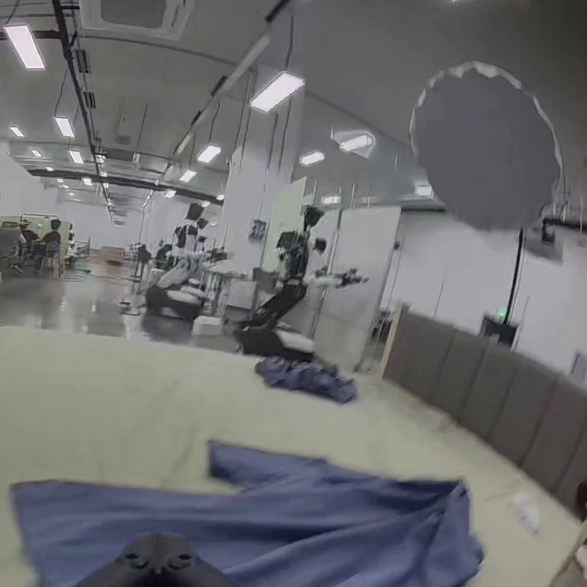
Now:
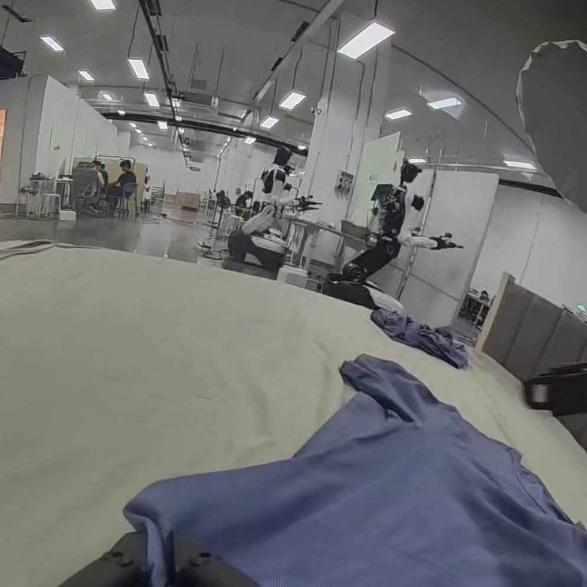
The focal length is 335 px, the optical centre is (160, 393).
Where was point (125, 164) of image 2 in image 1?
[51, 222]
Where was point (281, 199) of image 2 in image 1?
[195, 252]
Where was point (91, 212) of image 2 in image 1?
[16, 272]
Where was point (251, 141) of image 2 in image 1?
[171, 194]
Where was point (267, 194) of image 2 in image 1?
[181, 249]
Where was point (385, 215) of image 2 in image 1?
[290, 260]
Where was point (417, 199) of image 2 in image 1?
[320, 242]
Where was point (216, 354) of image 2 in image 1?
[80, 429]
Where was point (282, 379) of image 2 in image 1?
[133, 446]
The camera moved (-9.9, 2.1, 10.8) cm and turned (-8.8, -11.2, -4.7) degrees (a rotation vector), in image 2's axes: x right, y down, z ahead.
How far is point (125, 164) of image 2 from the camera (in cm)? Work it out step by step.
Match in image 1: (51, 222)
Lens distortion: too large to triangulate
Depth ≈ 598.3 cm
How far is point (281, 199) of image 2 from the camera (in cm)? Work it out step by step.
Match in image 1: (195, 252)
Lens distortion: too large to triangulate
Depth ≈ 339.8 cm
